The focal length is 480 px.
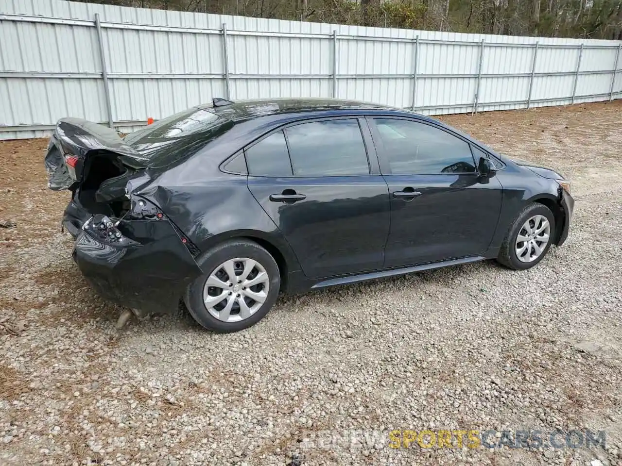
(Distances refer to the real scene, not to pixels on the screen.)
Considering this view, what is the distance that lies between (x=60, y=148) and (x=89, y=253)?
44.0 inches

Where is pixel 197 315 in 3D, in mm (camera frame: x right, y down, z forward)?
(-770, 559, 3260)

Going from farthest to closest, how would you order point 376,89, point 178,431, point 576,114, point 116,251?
point 576,114, point 376,89, point 116,251, point 178,431

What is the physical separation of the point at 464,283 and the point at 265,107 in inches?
92.6

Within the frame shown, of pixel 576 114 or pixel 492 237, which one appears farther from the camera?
pixel 576 114

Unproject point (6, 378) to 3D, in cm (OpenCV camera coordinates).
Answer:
(-182, 87, 288)

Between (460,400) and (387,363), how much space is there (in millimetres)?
525

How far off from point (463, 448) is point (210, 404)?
1.40 meters

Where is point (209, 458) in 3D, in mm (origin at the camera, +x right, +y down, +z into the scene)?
(-504, 1116, 2377)

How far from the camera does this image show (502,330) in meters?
3.62

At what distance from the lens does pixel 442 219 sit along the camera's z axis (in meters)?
4.00

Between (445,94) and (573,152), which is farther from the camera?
(445,94)

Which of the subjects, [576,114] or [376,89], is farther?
[576,114]

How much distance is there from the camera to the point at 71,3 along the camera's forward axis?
9.34 metres

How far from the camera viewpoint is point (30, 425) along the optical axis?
2.52 meters

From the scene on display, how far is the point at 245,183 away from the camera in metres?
3.28

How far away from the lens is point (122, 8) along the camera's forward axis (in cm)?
984

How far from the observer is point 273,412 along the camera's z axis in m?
2.71

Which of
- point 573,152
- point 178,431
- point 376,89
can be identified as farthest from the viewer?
point 376,89

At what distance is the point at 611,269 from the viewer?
186 inches

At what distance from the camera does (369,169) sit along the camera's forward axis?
3.73 m

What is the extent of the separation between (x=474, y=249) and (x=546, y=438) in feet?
6.49

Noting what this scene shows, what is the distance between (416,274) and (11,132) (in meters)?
8.72
